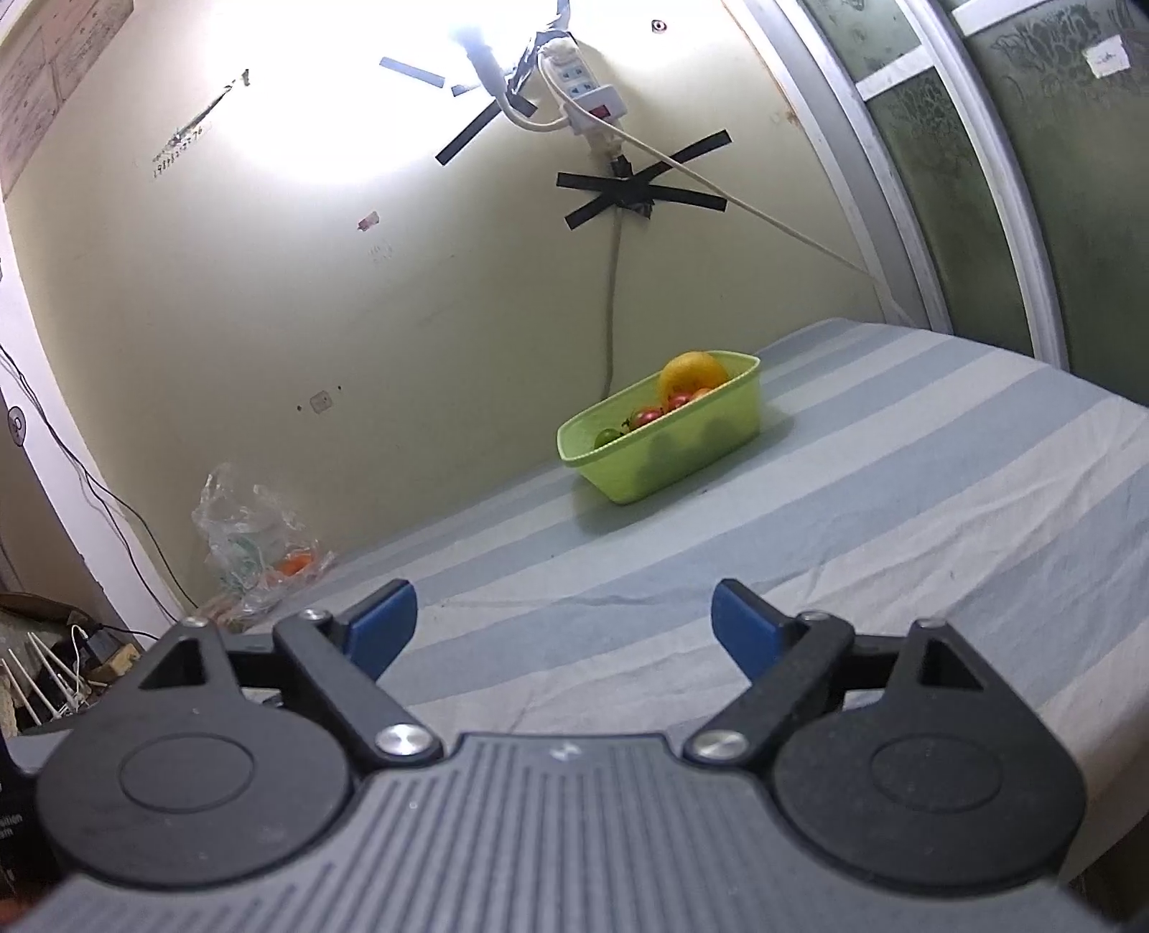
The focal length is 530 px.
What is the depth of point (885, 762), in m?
0.046
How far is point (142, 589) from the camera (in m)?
0.791
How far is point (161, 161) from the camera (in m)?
0.594
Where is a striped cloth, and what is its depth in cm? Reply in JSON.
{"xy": [919, 474], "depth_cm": 24.6}
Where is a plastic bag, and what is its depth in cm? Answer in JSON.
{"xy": [265, 555], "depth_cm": 72.2}
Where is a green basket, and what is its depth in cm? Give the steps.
Position in the image: (688, 438)
Endpoints: (579, 471), (757, 380)
Apparent size = sqrt((757 - 579)^2 + (471 - 380)^2) = 200 px
Real size ≈ 15.2 cm
Depth = focal length * real size / apparent size = 530 * 15.2 / 200 = 40.3 cm
